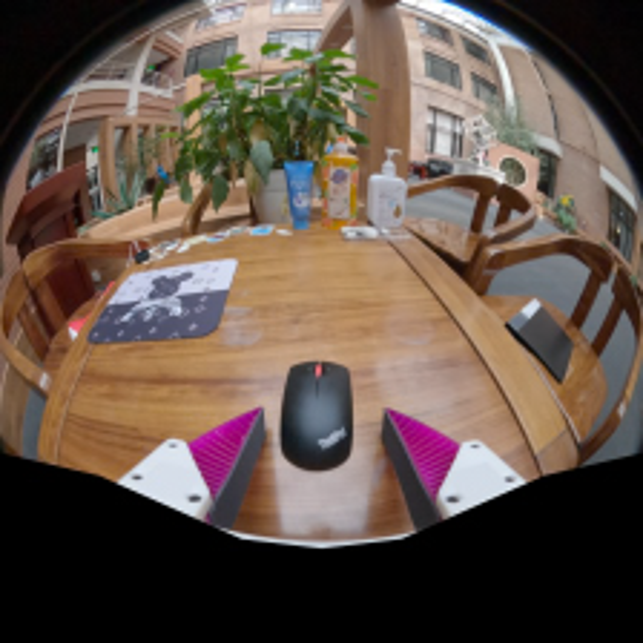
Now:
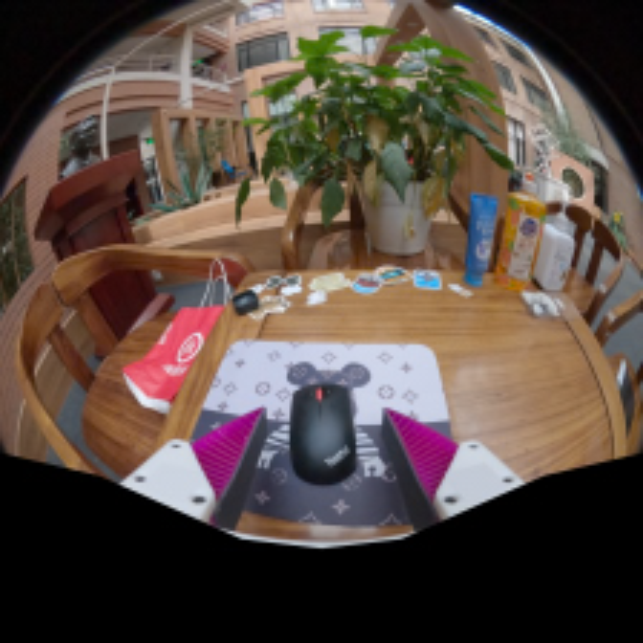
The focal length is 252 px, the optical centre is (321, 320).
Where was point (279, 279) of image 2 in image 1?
[167, 243]
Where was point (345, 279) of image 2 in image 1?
[205, 237]
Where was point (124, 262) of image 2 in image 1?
[72, 253]
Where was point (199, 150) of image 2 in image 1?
[137, 158]
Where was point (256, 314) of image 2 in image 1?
[146, 261]
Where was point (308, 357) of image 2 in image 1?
[165, 274]
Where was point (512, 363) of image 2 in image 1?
[300, 263]
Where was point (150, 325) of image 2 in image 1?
[89, 304]
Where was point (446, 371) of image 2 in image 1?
[242, 270]
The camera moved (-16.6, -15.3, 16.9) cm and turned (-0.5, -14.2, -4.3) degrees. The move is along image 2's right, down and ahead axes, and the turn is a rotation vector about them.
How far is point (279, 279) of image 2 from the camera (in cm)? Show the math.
Match in image 1: (167, 243)
Lens distortion: too large to triangulate
Estimated depth: about 44.6 cm
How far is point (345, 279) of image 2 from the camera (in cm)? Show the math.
Match in image 1: (205, 237)
Lens distortion: too large to triangulate
Estimated depth: about 42.8 cm
